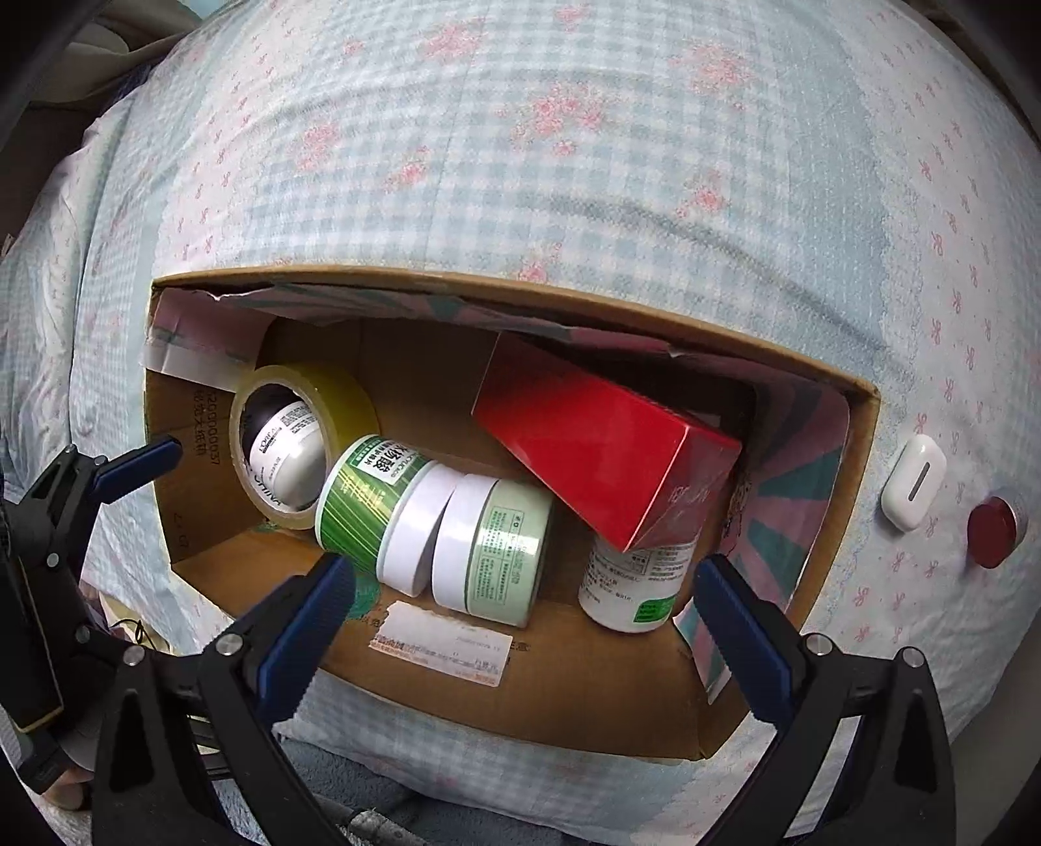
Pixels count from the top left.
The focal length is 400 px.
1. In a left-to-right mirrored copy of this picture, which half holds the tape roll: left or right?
right
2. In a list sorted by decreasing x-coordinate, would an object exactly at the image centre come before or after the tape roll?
before
